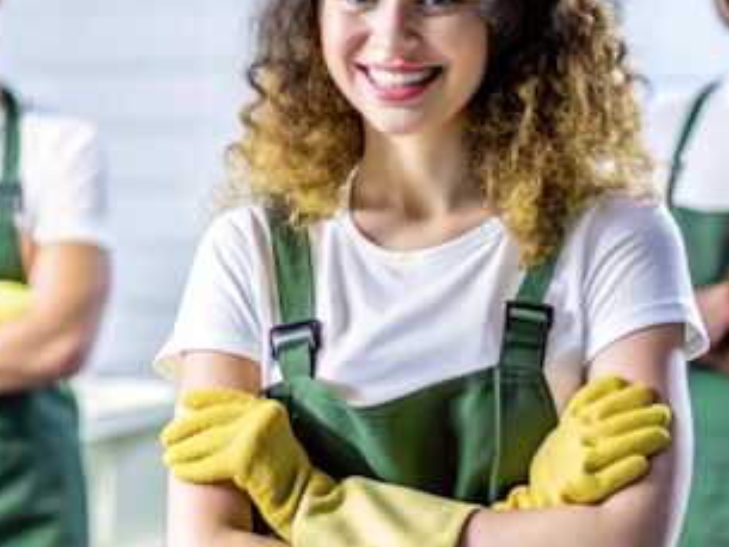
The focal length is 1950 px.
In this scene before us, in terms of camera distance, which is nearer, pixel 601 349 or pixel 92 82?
pixel 601 349

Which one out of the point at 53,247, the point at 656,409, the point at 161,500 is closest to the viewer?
the point at 656,409

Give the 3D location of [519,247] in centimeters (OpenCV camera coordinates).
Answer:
(14, -2, 182)

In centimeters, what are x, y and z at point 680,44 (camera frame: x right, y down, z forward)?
(70, -51, 434)

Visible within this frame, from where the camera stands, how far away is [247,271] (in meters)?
1.85

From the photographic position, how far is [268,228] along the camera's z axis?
188 centimetres

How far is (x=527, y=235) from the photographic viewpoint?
1.81m

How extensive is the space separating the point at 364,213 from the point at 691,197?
1.08m

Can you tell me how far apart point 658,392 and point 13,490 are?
1.63m

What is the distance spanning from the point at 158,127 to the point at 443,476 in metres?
3.25

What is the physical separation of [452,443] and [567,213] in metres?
0.24

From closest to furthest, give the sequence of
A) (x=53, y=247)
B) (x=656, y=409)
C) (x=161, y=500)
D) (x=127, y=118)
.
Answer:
1. (x=656, y=409)
2. (x=53, y=247)
3. (x=161, y=500)
4. (x=127, y=118)

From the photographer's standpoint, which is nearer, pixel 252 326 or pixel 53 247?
pixel 252 326

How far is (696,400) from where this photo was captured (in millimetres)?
2769

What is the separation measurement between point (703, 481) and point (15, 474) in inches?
43.7

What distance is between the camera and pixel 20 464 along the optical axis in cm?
315

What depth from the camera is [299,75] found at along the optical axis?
194cm

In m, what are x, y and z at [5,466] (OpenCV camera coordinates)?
(-0.58, 0.31, 3.15)

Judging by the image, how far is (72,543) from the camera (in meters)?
3.19

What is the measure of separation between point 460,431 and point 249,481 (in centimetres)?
20

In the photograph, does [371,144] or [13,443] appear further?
[13,443]

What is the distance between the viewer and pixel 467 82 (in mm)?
1818

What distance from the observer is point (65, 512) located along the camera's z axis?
3198 millimetres
